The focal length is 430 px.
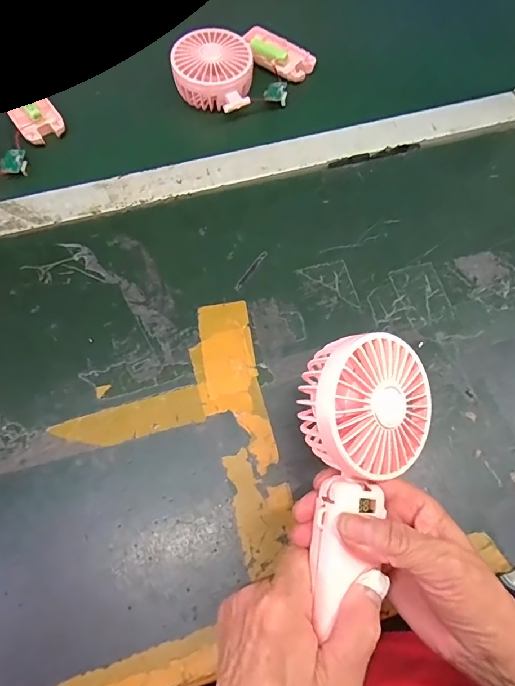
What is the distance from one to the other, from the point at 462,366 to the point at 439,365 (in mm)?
20

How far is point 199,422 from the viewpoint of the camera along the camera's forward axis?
352 mm

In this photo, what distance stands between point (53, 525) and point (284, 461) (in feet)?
0.586

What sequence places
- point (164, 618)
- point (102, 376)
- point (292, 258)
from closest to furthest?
1. point (164, 618)
2. point (102, 376)
3. point (292, 258)

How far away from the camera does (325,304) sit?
15.64 inches

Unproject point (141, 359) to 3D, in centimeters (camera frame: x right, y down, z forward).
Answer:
(-10.1, 1.4, 37.4)

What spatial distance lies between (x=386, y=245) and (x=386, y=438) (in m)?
0.226

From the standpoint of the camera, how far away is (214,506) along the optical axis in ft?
1.074

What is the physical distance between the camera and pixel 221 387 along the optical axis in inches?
14.33

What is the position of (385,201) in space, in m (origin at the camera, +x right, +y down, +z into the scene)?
(0.131, -0.145, 0.441)

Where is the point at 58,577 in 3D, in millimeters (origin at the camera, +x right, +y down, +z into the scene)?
(-141, 167, 307)

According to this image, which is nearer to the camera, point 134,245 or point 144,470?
point 144,470

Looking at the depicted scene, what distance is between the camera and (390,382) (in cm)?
26.4

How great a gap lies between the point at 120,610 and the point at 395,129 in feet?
1.670

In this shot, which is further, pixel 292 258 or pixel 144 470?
pixel 292 258

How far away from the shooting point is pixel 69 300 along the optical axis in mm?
395

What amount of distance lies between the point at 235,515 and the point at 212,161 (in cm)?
34.1

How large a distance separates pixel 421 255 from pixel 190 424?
0.885ft

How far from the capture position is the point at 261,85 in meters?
0.481

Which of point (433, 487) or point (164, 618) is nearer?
point (164, 618)

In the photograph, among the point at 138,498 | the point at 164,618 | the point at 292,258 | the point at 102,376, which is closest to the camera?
the point at 164,618

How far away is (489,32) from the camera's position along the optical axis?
53.6 cm

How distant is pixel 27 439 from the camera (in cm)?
34.4
